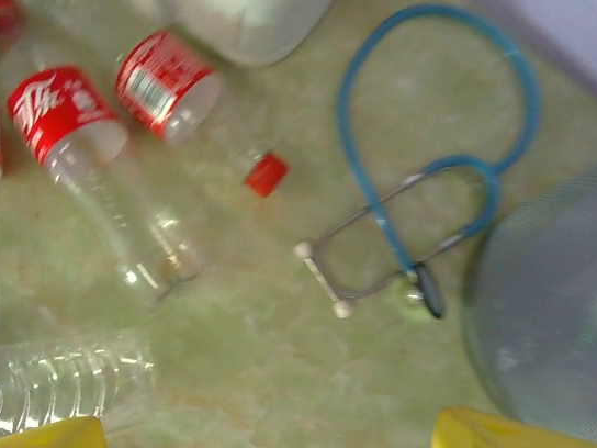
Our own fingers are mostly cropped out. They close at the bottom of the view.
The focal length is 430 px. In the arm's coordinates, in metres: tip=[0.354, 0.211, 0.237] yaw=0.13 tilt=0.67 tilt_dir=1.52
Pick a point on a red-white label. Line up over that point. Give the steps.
Red-white label: pixel (161, 70)
Where the gripper would land: (225, 384)
Error right in the image ≈ -0.043 m
Error up in the image ≈ 0.201 m
Image right, in the arm's axes = (cos(yaw), sin(yaw)) = (cos(0.13), sin(0.13)) = (0.992, 0.130)
Image up, in the arm's axes = (-sin(yaw), cos(yaw)) = (-0.130, 0.992)
Move = error right · image right + error up · image up = -0.043 · (0.992, 0.130) + 0.201 · (-0.130, 0.992) = (-0.069, 0.194) m
Target = tip + move = (0.354, 0.211) + (-0.069, 0.194) = (0.285, 0.405) m
Length of the move = √((-0.069)² + 0.194²) = 0.206 m
Lined up before the move (within 0.02 m)? 0.206 ≥ 0.02, so no
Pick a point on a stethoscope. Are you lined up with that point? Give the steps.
Stethoscope: pixel (425, 291)
Where the gripper would land: (225, 384)
Error right in the image ≈ 0.147 m
Error up in the image ≈ 0.063 m
Image right, in the arm's axes = (cos(yaw), sin(yaw)) = (cos(0.13), sin(0.13)) = (0.992, 0.130)
Image up, in the arm's axes = (-sin(yaw), cos(yaw)) = (-0.130, 0.992)
Move = error right · image right + error up · image up = 0.147 · (0.992, 0.130) + 0.063 · (-0.130, 0.992) = (0.138, 0.082) m
Target = tip + move = (0.354, 0.211) + (0.138, 0.082) = (0.492, 0.293) m
Length of the move = √(0.138² + 0.082²) = 0.161 m
Lined up (within 0.02 m)? 0.161 ≥ 0.02, so no
